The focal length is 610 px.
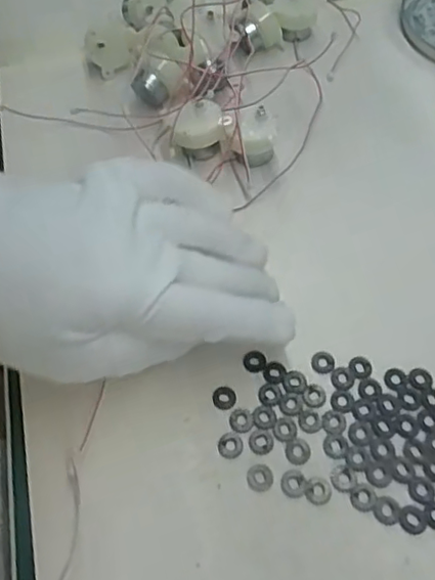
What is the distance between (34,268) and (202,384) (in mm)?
98

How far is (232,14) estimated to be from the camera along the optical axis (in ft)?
1.32

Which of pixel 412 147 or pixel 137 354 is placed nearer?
pixel 137 354

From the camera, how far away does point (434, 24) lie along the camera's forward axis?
42.8cm

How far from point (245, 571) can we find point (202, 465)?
42 mm

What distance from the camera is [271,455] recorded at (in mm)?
276

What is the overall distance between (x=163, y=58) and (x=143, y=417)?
0.22 m

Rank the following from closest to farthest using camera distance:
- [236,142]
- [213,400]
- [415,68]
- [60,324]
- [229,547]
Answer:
1. [60,324]
2. [229,547]
3. [213,400]
4. [236,142]
5. [415,68]

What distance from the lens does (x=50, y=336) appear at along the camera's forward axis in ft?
0.77

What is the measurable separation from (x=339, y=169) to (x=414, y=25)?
0.16 m

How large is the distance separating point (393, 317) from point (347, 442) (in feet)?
0.22

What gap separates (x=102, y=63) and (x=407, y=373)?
28.0 cm

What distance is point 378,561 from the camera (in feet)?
0.83

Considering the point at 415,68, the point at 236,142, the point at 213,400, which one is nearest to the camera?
the point at 213,400

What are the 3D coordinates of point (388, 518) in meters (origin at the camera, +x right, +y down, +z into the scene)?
(0.069, 0.089, 0.261)

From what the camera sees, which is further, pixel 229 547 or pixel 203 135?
pixel 203 135

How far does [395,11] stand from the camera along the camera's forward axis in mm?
435

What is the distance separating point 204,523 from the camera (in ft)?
0.86

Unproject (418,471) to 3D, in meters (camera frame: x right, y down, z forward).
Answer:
(0.084, 0.074, 0.269)

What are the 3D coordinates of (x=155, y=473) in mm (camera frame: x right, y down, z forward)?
(-26, 74, 270)

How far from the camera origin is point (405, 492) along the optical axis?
26.5cm

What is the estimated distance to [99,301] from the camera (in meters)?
0.24
